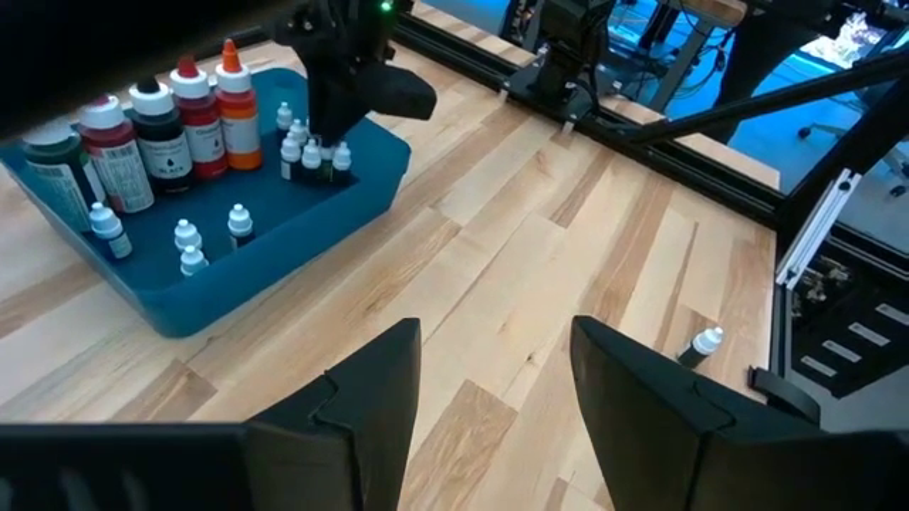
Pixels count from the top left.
For a grab at the centre of this view, which way should the robot correct to get the white cap at (102,115), right or left?
left
If y coordinates were measured upward from the bottom edge of the photo, which of the small bottle at (108,232) or the white cap at (102,115) would have the larger y?
the white cap
If the photo were rotated a quarter turn counterclockwise, would the orange bottle at (235,94) end up nearer the bottom or top?
bottom
